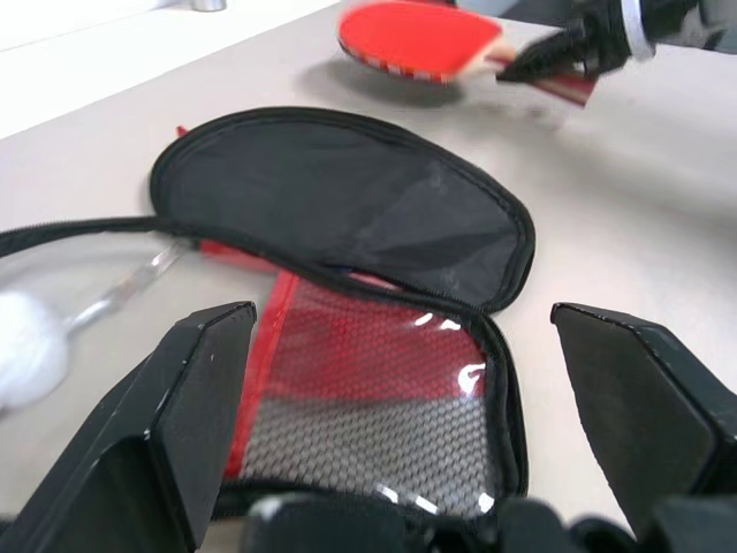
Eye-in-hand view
Q1. Camera-to-point at x=484, y=236 range?
A1. Around 29.0 cm

Q2. Give an estimate of the distance between the point at x=175, y=338 and the point at x=199, y=366.
A2. Around 0.7 cm

Q3. What is the distance between the camera and the point at x=19, y=362?
A3. Around 18.3 cm

Q4. From where this photo was taken, how far away is the point at x=199, y=366?
A4. Around 7.1 cm

Q5. Can you see whether the point at x=175, y=338 or the point at x=335, y=366 is farther from the camera?
A5. The point at x=335, y=366

Q6. Does the gap between the lens and the point at x=362, y=57 exceed 80 cm? (Y/N)
A6. N

